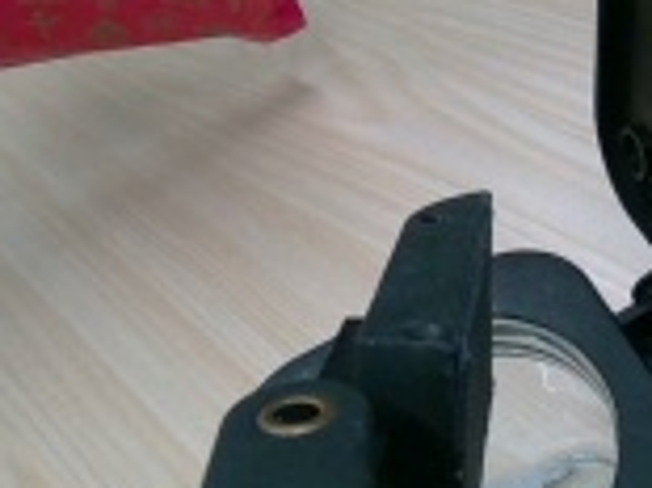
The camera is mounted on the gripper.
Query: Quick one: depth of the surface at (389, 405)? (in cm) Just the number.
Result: 7.6
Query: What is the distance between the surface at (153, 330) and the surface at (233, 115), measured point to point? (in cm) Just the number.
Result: 10.8
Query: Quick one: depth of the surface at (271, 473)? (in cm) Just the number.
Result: 6.7
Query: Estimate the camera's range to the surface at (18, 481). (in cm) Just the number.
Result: 30.9
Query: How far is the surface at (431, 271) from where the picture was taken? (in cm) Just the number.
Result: 8.6
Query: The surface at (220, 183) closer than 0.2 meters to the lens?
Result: No
